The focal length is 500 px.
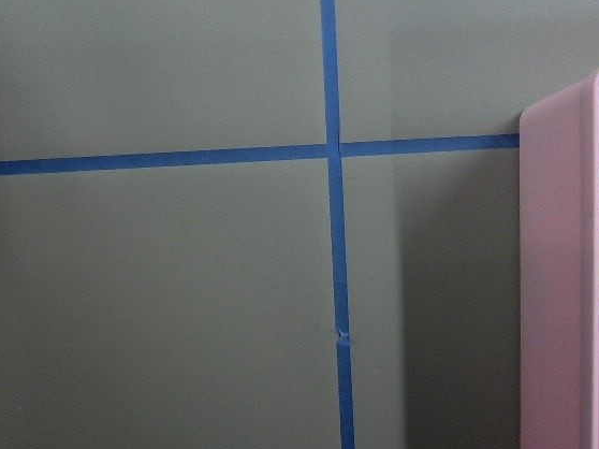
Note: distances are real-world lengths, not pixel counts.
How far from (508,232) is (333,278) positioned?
0.420 feet

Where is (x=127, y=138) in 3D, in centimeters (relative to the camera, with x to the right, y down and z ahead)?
(-12.0, -6.0, 34.3)

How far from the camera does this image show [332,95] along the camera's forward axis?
1.133 ft

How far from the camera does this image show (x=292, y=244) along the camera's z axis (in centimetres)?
35.4

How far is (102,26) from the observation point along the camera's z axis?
0.336 m

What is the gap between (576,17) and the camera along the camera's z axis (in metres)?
0.345

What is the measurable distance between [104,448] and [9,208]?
186 millimetres

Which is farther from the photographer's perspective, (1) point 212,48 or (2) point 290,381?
(2) point 290,381

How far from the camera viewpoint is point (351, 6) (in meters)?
0.340

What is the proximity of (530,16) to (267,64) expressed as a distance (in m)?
0.184

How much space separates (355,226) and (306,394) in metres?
0.127

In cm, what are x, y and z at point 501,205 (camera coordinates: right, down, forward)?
(14.3, -1.3, 35.6)

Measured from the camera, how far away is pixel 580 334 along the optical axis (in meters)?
0.275

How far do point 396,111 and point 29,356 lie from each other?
31.4 cm

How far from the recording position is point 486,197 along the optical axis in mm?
355

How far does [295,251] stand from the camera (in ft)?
1.163

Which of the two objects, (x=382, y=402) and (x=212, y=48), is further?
(x=382, y=402)

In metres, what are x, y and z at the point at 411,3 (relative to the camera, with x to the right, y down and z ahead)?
(0.077, -0.151, 0.341)

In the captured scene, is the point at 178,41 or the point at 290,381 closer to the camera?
the point at 178,41

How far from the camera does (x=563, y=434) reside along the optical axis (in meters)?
0.298

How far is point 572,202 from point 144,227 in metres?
0.269
